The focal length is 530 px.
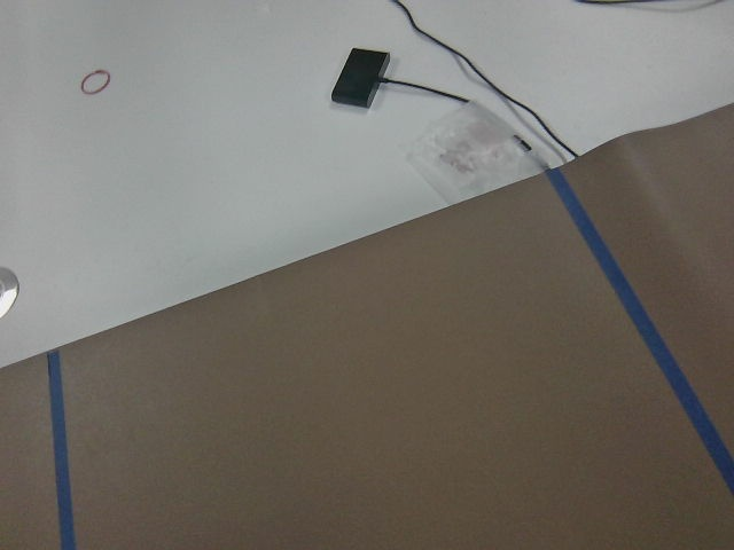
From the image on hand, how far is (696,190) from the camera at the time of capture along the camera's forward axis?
1.227 feet

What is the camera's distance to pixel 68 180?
1.992ft

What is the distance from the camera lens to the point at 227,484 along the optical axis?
1.127ft

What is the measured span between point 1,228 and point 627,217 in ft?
2.07

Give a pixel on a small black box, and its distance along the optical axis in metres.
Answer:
(360, 78), 0.586 metres

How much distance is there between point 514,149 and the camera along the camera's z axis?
0.53m

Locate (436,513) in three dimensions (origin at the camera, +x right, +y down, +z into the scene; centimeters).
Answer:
(4.1, 14.1, 31.6)

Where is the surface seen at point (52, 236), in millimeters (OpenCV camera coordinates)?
(-341, -44, 576)

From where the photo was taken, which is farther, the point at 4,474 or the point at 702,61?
the point at 702,61

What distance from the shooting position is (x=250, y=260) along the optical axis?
522 mm

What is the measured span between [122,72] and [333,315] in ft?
1.63

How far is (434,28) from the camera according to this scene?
0.61 metres

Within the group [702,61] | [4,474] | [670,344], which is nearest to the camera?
[670,344]

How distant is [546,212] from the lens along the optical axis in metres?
0.39

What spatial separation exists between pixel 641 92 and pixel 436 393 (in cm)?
39.3

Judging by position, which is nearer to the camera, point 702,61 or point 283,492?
point 283,492

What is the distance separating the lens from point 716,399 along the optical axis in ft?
1.04

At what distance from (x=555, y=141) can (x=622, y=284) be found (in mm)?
217
